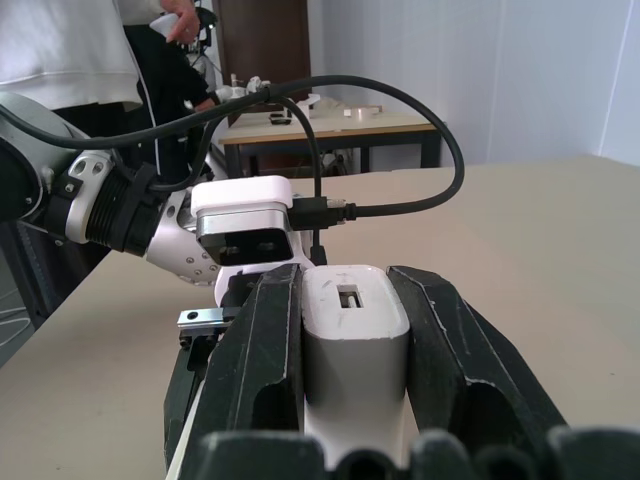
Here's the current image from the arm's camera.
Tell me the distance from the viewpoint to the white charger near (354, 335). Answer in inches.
3.0
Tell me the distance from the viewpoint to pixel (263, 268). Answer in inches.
8.4
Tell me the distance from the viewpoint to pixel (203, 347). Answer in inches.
8.0
